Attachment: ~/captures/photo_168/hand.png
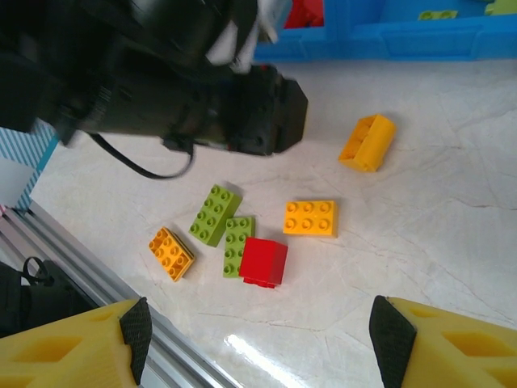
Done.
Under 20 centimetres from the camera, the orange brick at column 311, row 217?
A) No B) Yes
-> A)
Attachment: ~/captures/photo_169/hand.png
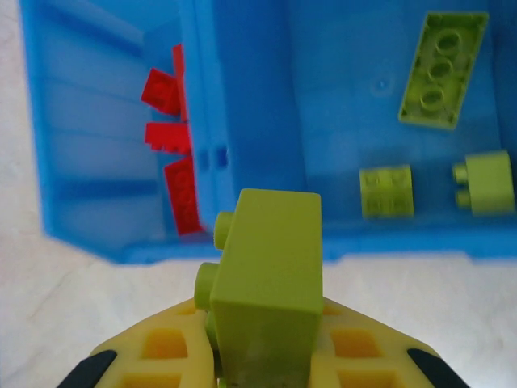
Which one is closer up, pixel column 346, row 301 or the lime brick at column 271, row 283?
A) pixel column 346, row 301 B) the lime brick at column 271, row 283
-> B)
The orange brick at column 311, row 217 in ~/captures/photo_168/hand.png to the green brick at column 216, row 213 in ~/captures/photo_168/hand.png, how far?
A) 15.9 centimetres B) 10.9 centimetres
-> B)
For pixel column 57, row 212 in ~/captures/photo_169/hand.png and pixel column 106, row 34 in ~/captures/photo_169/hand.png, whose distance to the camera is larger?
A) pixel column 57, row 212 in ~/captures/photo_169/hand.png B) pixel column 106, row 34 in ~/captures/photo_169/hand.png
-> B)
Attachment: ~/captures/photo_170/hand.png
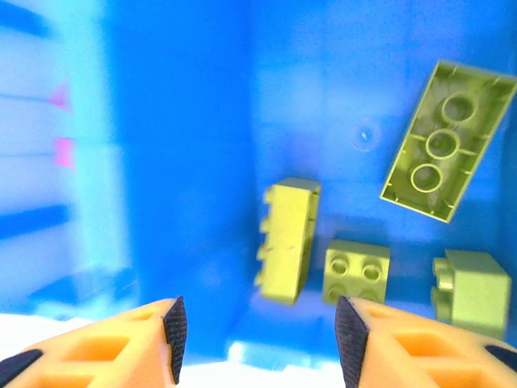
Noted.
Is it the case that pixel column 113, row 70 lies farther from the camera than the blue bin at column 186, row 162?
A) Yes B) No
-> B)
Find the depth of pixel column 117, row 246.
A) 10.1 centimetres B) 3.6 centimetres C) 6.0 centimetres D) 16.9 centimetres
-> A)
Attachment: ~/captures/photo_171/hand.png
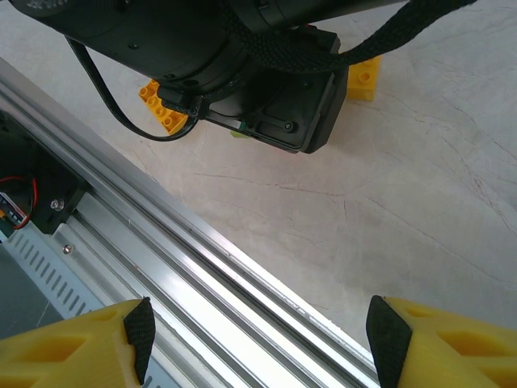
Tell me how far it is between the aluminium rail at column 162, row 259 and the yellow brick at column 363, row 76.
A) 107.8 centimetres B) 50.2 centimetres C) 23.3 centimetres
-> C)
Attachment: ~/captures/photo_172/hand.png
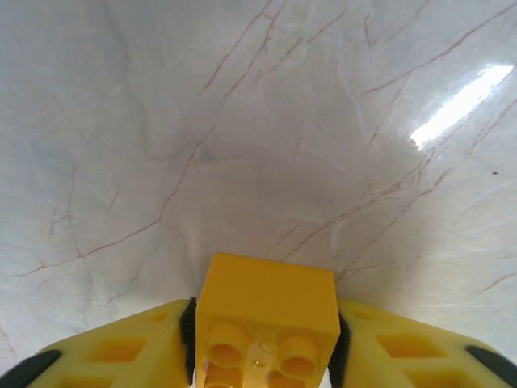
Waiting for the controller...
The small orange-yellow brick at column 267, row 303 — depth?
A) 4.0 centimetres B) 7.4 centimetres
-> B)
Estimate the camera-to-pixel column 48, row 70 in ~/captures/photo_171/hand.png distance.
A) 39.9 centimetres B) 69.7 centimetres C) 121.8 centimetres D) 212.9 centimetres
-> A)
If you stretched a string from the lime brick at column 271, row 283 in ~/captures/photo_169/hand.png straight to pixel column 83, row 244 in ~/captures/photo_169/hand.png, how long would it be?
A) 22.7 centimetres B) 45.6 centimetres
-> A)
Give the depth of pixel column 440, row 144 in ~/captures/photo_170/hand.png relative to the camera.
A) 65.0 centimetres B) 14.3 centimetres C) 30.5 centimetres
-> B)
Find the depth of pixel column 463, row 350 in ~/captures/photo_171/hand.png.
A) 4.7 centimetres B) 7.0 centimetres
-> B)
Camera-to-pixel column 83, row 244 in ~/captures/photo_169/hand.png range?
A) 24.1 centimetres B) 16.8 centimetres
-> A)
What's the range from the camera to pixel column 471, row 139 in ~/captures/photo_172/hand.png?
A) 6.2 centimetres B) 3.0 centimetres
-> A)
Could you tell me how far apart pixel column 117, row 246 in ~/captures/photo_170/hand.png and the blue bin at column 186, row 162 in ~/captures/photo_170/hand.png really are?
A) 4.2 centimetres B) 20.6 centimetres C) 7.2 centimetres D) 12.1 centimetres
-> A)
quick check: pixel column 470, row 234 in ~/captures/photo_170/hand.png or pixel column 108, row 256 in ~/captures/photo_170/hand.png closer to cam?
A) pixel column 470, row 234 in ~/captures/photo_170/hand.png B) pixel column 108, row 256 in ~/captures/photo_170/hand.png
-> B)
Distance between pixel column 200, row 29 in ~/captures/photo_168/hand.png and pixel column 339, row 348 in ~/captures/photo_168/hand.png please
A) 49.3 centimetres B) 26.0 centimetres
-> B)
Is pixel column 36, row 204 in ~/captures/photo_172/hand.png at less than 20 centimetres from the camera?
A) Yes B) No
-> A)
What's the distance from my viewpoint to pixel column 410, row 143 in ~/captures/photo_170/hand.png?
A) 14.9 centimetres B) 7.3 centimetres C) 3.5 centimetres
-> A)
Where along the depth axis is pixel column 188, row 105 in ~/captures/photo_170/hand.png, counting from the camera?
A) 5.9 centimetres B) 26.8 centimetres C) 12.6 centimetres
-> C)
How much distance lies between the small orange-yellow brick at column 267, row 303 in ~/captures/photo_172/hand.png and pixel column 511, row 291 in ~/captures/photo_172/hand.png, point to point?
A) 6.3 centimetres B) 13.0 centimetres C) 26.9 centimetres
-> A)
